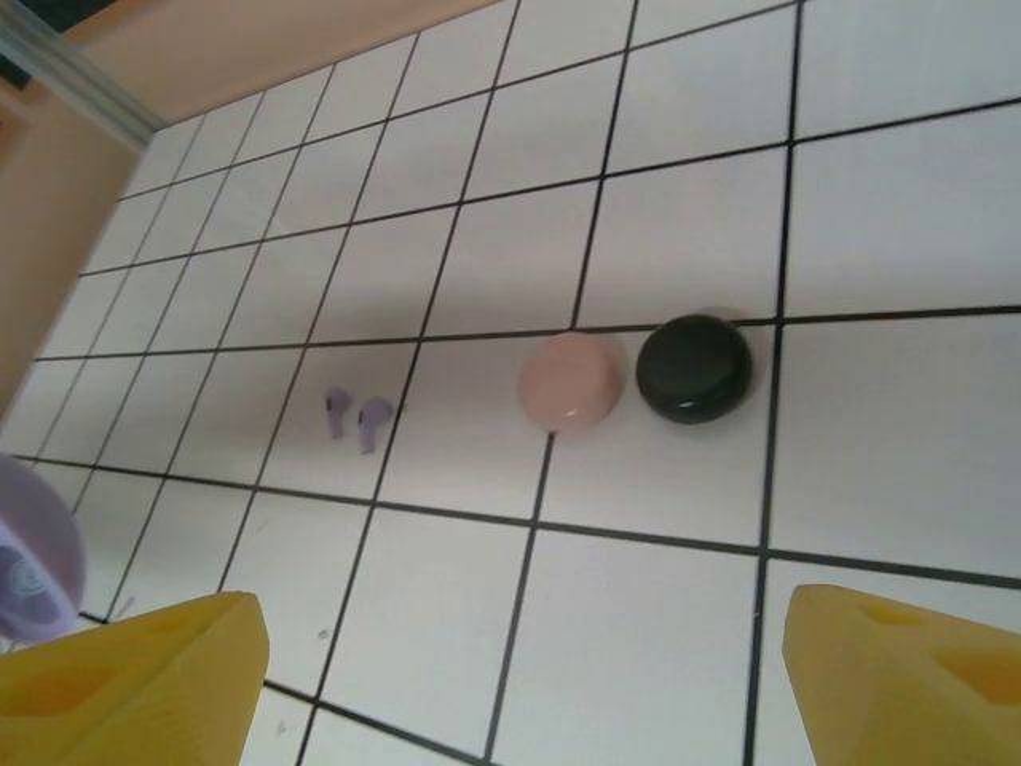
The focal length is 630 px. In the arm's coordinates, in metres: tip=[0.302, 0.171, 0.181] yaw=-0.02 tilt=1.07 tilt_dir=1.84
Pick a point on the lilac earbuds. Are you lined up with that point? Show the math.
Lilac earbuds: at (375, 422)
Where the gripper would land if it went straight down: (747, 700)
Error right in the picture ≈ -0.174 m
Error up in the picture ≈ 0.150 m
Picture right, in the arm's axes = (cos(yaw), sin(yaw)) = (cos(-0.02), sin(-0.02)) = (1.000, -0.020)
Picture up, in the arm's axes = (-sin(yaw), cos(yaw)) = (0.020, 1.000)
Move = error right × picture right + error up × picture up = -0.174 × (1.000, -0.020) + 0.150 × (0.020, 1.000) = (-0.171, 0.153) m
Goal = tip + move = (0.302, 0.171) + (-0.171, 0.153) = (0.131, 0.324) m
Distance to move = √((-0.171)² + 0.153²) = 0.229 m
Lined up (within 0.02 m)? 0.229 ≥ 0.02, so no
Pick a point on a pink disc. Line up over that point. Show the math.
Pink disc: at (570, 380)
Where the gripper would land if it went straight down: (747, 700)
Error right in the picture ≈ -0.049 m
Error up in the picture ≈ 0.132 m
Picture right, in the arm's axes = (cos(yaw), sin(yaw)) = (cos(-0.02), sin(-0.02)) = (1.000, -0.020)
Picture up, in the arm's axes = (-sin(yaw), cos(yaw)) = (0.020, 1.000)
Move = error right × picture right + error up × picture up = -0.049 × (1.000, -0.020) + 0.132 × (0.020, 1.000) = (-0.046, 0.133) m
Goal = tip + move = (0.302, 0.171) + (-0.046, 0.133) = (0.256, 0.304) m
Distance to move = √((-0.046)² + 0.133²) = 0.141 m
Already lined up (within 0.02 m)? 0.141 ≥ 0.02, so no
